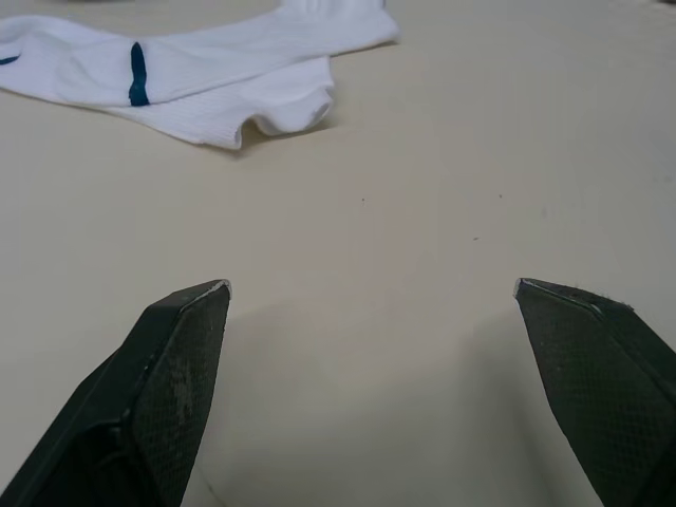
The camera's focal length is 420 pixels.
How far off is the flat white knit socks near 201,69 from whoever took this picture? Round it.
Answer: 24 centimetres
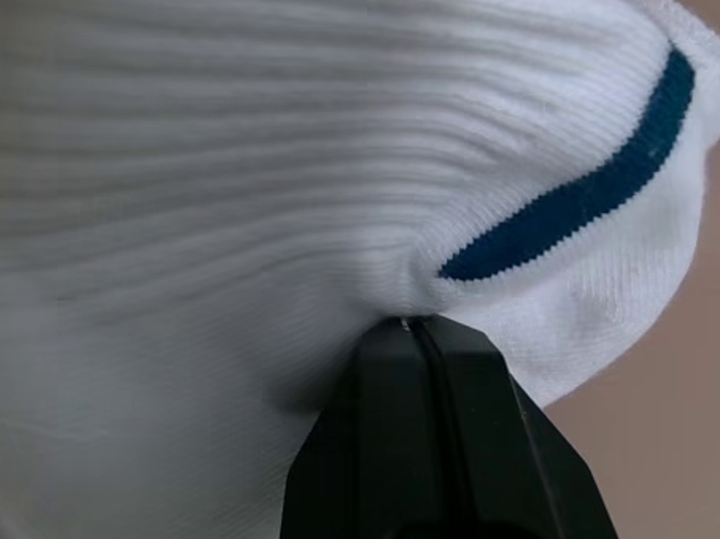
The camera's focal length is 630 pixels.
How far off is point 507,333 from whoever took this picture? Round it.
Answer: 9 centimetres
